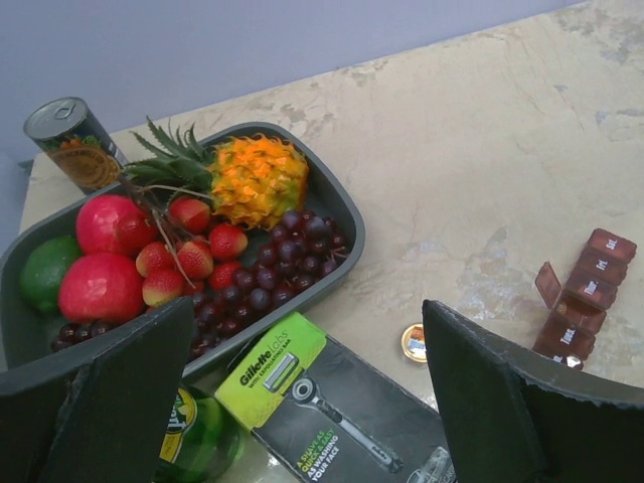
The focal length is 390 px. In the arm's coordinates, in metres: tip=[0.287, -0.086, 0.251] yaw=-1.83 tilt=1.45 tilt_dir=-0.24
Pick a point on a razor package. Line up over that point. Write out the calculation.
Razor package: at (332, 418)
Going straight down, the gripper lands at: (349, 414)
Error right in the picture ≈ -0.013 m
Error up in the picture ≈ -0.002 m
Picture right, in the arm's axes = (cos(yaw), sin(yaw)) = (cos(-1.83), sin(-1.83)) = (-0.256, -0.967)
Picture up, in the arm's axes = (-sin(yaw), cos(yaw)) = (0.967, -0.256)
Move = error right × picture right + error up × picture up = -0.013 × (-0.256, -0.967) + (-0.002) × (0.967, -0.256) = (0.001, 0.013) m
Target = tip + move = (0.287, -0.086) + (0.001, 0.013) = (0.288, -0.073) m
Distance to move = √(0.001² + 0.013²) = 0.013 m
Lined up before the move (within 0.02 m)? 0.013 < 0.02, so yes
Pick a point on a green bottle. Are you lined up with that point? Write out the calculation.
Green bottle: at (199, 448)
Going straight down, the gripper lands at: (349, 414)
Error right in the picture ≈ -0.103 m
Error up in the picture ≈ -0.026 m
Picture right, in the arm's axes = (cos(yaw), sin(yaw)) = (cos(-1.83), sin(-1.83)) = (-0.256, -0.967)
Picture up, in the arm's axes = (-sin(yaw), cos(yaw)) = (0.967, -0.256)
Move = error right × picture right + error up × picture up = -0.103 × (-0.256, -0.967) + (-0.026) × (0.967, -0.256) = (0.001, 0.106) m
Target = tip + move = (0.287, -0.086) + (0.001, 0.106) = (0.288, 0.020) m
Distance to move = √(0.001² + 0.106²) = 0.106 m
Lined up (within 0.02 m)? 0.106 ≥ 0.02, so no
